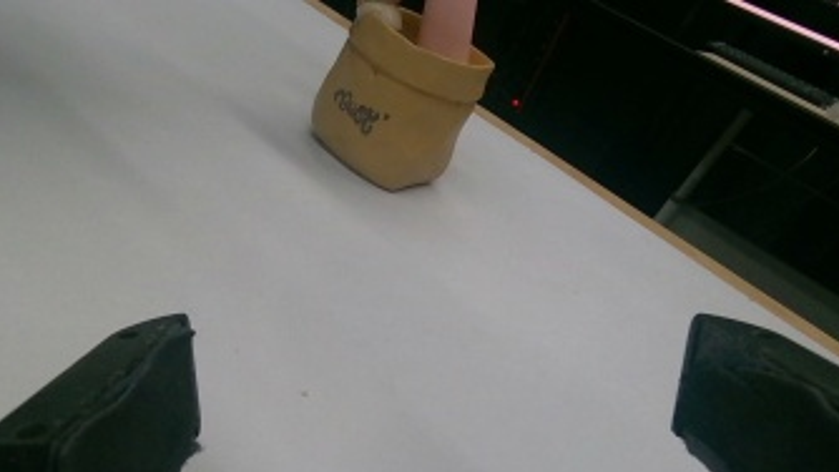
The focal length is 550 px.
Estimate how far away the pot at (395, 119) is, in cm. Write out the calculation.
True size ≈ 7.6 cm
Edges: (332, 68), (459, 130)
Size in the image = √((459 − 332)² + (130 − 68)²) = 141 px
Depth = focal length × true size / size in the image = 550 × 7.6 / 141 = 29.6 cm
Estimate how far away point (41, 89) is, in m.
0.26
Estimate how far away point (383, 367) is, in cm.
20.0
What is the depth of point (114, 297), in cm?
17.8
